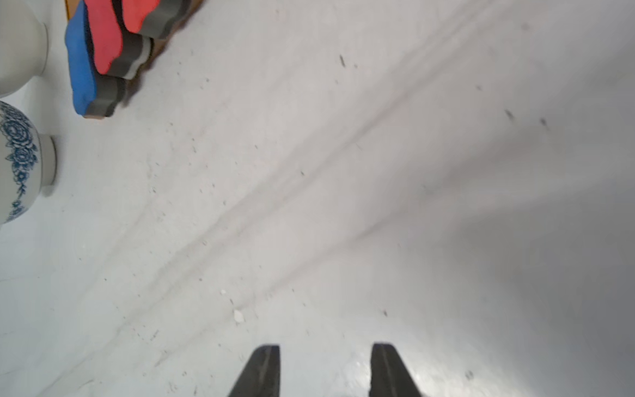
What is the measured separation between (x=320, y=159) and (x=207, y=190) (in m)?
0.08

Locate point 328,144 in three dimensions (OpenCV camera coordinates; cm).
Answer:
(0.4, -2.1, 15.0)

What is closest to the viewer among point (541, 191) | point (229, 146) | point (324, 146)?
point (541, 191)

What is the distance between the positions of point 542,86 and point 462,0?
0.119ft

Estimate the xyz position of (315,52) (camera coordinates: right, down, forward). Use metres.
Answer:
(-0.001, -0.059, 0.151)

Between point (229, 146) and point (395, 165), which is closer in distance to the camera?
point (395, 165)

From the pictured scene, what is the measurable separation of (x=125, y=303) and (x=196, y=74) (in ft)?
0.55

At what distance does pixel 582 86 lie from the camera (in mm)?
95

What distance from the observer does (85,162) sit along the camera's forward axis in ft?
1.04

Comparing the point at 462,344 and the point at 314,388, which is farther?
the point at 314,388

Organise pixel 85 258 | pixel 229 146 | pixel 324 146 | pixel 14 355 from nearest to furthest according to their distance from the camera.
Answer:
1. pixel 324 146
2. pixel 229 146
3. pixel 85 258
4. pixel 14 355

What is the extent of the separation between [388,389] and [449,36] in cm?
9.8

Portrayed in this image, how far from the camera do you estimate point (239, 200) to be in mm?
188

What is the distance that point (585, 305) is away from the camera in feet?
0.33

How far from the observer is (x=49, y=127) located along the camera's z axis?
0.37m

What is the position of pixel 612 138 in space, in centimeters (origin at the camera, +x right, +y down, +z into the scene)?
(7.6, -1.5, 9.2)

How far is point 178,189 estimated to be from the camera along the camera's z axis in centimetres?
22.4

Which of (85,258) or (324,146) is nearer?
(324,146)

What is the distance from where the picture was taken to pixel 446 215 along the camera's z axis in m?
0.12

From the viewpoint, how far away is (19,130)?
0.32m

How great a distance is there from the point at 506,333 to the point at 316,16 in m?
0.13

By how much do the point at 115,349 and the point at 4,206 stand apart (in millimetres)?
157

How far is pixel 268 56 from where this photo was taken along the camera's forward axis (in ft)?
0.56
